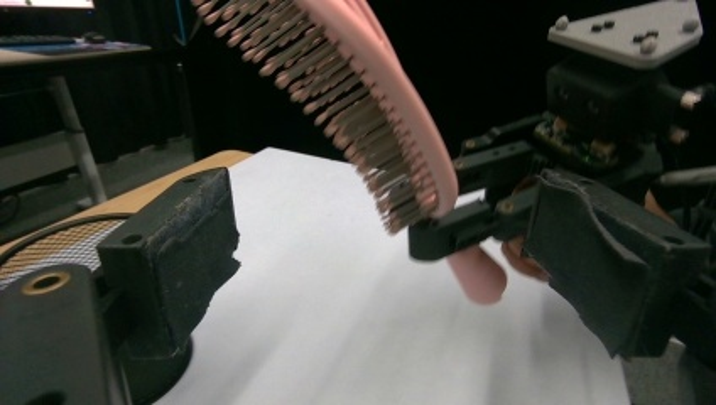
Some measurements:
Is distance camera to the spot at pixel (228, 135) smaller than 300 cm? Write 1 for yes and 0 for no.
1
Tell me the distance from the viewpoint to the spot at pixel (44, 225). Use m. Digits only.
1.545
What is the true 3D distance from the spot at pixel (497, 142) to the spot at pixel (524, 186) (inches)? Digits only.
1.2
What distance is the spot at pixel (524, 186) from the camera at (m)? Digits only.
0.213
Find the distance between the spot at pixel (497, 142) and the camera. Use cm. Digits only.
22.0
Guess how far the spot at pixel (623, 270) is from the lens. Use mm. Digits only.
69
